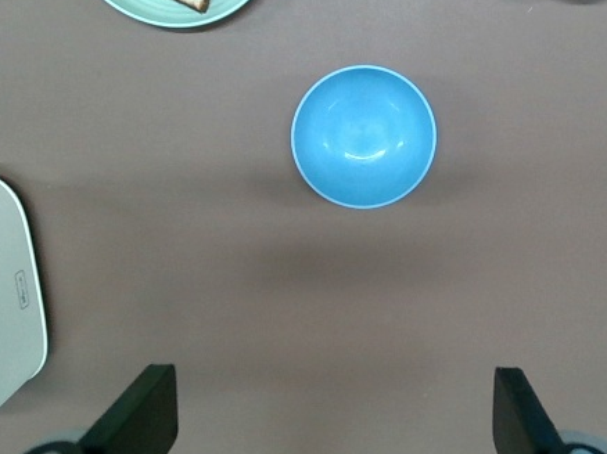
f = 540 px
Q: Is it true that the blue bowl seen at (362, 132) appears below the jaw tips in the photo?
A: No.
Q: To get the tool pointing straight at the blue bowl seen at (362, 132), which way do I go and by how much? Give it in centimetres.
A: Right: 0.0 centimetres, up: 7.3 centimetres.
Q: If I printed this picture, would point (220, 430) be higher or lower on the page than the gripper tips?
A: Lower.
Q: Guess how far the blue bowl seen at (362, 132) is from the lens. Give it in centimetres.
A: Roughly 54.0 centimetres.
